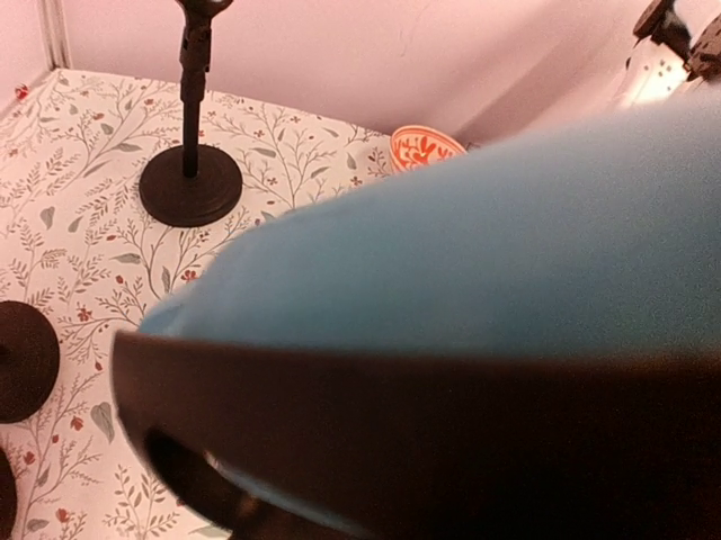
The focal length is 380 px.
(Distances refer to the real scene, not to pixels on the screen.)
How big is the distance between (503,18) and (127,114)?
517mm

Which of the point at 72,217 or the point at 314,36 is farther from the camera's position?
the point at 314,36

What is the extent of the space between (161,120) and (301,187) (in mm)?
213

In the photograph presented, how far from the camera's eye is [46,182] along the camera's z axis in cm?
33.4

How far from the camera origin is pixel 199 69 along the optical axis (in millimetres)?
271

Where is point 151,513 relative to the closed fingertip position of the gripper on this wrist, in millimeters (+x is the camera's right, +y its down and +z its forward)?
(-154, 134, 123)

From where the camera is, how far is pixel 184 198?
0.362 metres

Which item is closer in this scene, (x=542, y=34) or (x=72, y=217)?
(x=72, y=217)

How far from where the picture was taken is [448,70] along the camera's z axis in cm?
49.4

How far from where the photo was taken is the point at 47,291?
0.277 metres

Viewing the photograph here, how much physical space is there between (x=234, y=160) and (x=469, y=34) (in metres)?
0.353

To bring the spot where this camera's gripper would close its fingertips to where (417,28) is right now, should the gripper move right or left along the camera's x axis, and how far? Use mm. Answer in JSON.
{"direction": "right", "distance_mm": 81}

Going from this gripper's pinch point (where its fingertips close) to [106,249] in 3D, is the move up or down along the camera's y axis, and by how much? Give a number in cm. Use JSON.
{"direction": "up", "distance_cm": 6.7}

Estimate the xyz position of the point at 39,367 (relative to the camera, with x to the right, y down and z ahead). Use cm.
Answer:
(-26.0, 8.4, 23.3)

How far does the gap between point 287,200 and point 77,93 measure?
1.232 ft

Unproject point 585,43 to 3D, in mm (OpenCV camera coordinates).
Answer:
(330, -321, 424)

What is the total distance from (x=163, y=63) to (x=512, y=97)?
1.792 feet

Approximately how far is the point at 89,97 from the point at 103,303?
0.340 meters

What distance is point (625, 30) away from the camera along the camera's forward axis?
0.392 meters

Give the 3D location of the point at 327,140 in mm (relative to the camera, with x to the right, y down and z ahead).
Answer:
(-40, -167, 494)

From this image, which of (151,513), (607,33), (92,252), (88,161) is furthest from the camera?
(607,33)

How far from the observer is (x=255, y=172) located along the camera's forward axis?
0.426 m

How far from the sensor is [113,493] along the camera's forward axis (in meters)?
0.215

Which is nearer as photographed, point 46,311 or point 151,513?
point 151,513

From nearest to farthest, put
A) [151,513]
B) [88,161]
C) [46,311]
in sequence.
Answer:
[151,513] → [46,311] → [88,161]

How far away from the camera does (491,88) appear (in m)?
0.512

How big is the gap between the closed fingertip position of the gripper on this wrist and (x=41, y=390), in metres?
0.293
